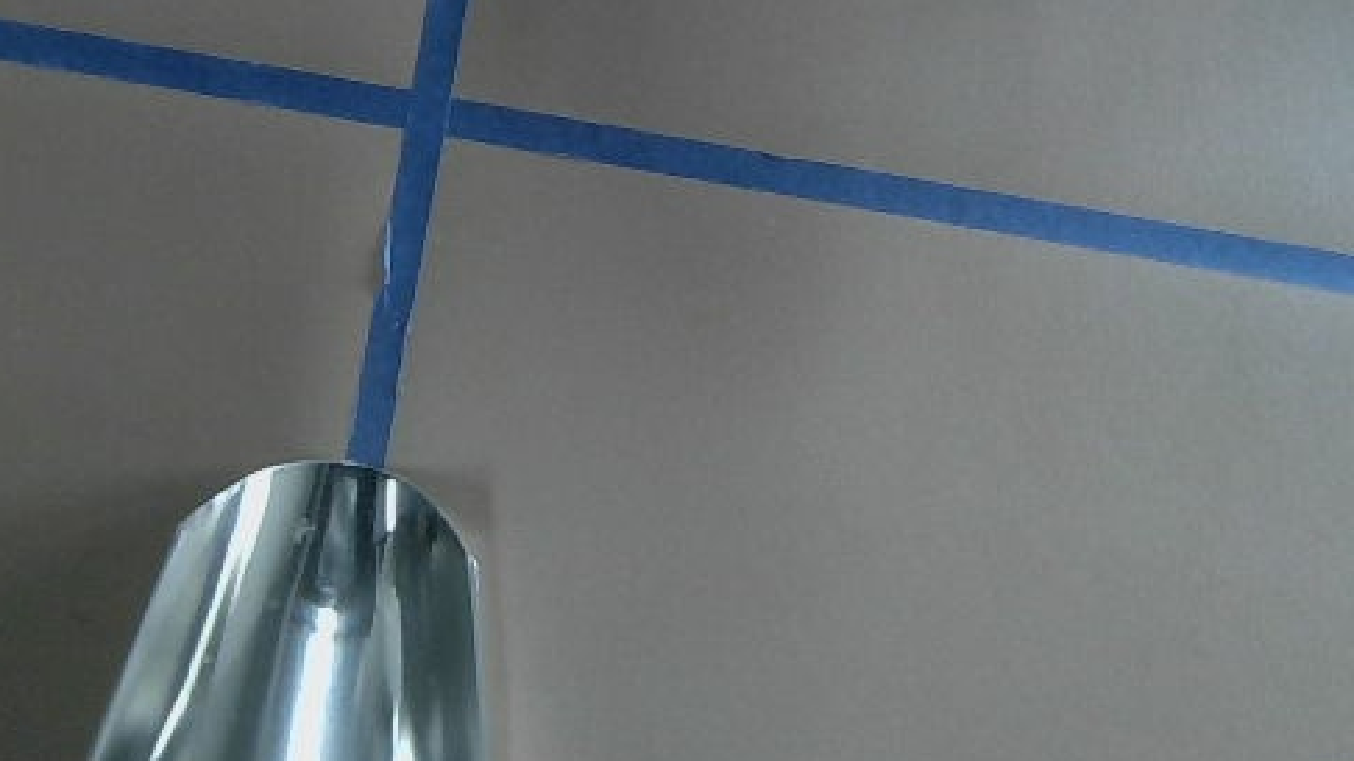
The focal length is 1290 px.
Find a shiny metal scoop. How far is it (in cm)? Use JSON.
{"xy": [291, 740], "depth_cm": 29.9}
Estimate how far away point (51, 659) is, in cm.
31.8
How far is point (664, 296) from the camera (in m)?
0.327
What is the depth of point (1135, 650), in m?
0.334
